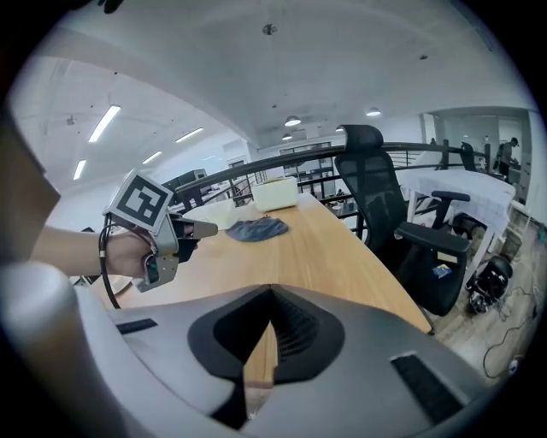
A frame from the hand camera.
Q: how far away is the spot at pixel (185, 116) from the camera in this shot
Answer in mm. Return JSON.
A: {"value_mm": 2757}
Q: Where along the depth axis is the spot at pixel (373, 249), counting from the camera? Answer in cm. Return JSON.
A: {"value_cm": 56.1}
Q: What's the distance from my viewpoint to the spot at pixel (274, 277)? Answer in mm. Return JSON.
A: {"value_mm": 250}
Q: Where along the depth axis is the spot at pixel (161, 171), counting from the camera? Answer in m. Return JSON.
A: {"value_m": 4.429}
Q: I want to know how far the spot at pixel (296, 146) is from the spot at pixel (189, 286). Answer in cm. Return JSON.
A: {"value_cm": 595.0}
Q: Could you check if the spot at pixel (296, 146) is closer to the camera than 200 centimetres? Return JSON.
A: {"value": false}
